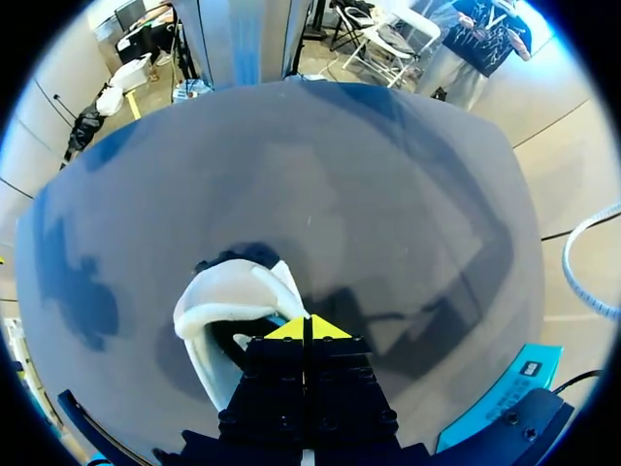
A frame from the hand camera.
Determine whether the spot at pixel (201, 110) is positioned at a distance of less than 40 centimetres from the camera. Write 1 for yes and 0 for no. 1
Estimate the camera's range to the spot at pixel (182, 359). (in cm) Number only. 16.1
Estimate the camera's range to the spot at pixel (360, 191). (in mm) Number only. 227
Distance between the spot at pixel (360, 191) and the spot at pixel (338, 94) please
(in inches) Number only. 6.6
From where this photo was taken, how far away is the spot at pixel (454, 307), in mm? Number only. 222
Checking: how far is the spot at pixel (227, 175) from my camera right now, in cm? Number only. 20.6
